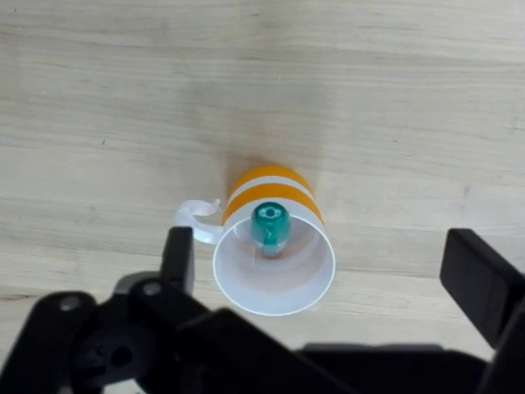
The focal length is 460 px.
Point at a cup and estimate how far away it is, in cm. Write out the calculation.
Location: (273, 285)
Opposite edges: (233, 185), (293, 312)
Apparent size = √((293 - 233)² + (312 - 185)²) = 140 px
Physical size ≈ 9.5 cm
Depth = focal length × physical size / apparent size = 460 × 9.5 / 140 = 31.2 cm
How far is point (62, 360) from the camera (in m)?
0.09
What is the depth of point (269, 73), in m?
0.31
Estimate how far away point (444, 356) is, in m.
0.10
